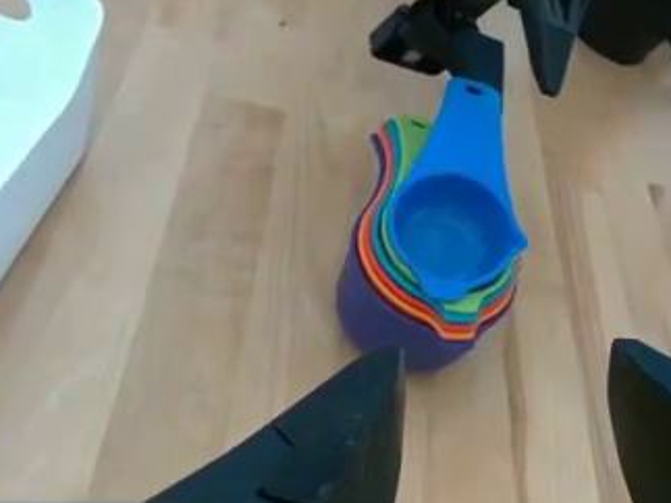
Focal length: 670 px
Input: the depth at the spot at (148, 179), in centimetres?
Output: 38.2 centimetres
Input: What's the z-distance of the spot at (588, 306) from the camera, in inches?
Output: 16.0 inches
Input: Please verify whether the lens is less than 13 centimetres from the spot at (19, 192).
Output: no
